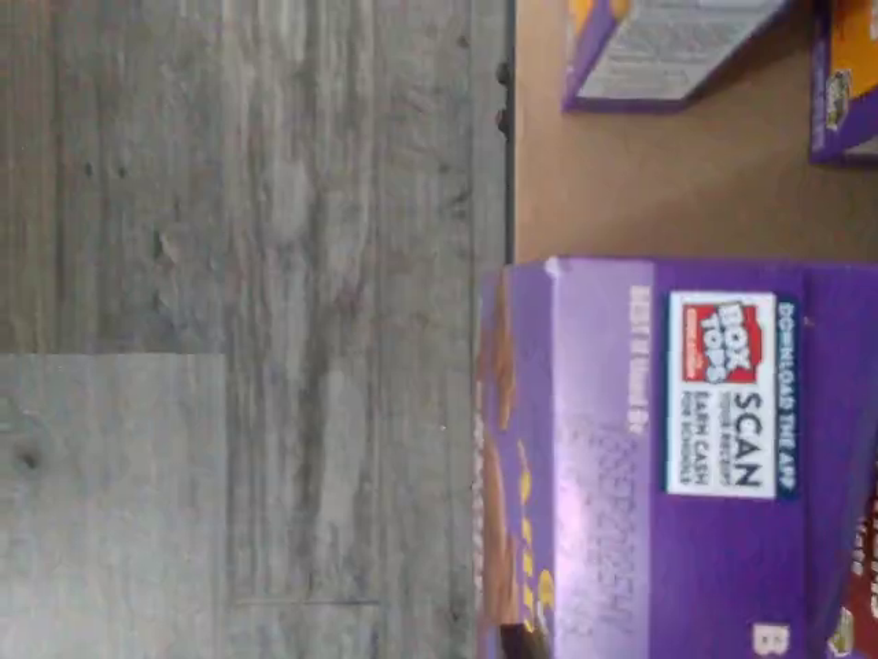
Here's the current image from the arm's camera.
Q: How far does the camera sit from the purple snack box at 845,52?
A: Measured from the camera, the purple snack box at 845,52 is 315 millimeters away.
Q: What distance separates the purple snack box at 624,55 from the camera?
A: The estimated depth of the purple snack box at 624,55 from the camera is 274 millimeters.
